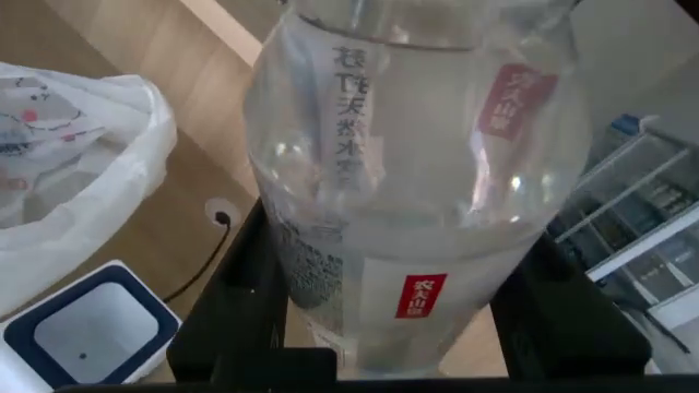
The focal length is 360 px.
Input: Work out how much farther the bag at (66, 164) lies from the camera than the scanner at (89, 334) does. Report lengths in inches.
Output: Approximately 5.8 inches.
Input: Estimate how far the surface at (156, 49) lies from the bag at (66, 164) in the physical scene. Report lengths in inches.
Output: Approximately 9.8 inches.
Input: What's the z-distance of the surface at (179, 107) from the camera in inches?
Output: Approximately 23.3 inches.
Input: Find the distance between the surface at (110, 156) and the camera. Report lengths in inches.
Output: Approximately 17.9 inches.
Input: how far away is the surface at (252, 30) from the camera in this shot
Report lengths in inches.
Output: Approximately 13.9 inches.
